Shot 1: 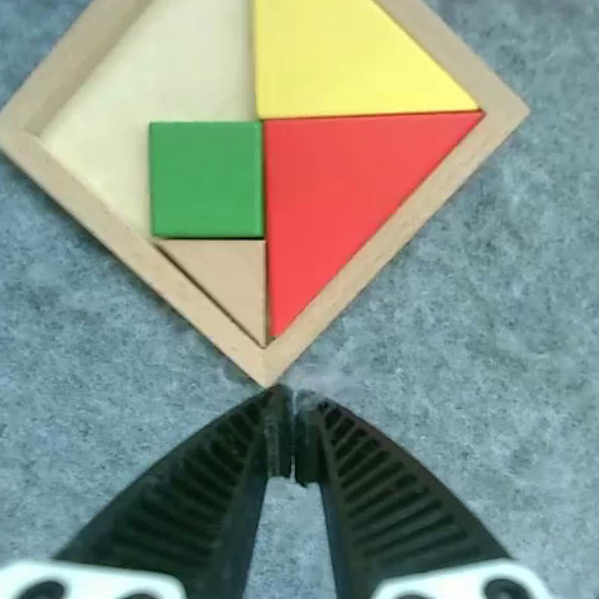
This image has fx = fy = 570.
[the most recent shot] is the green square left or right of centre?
left
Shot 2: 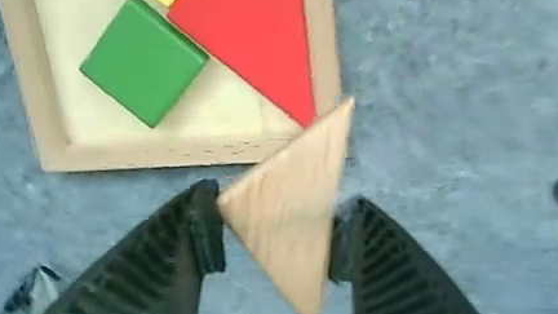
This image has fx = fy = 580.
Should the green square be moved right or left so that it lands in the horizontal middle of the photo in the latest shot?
right
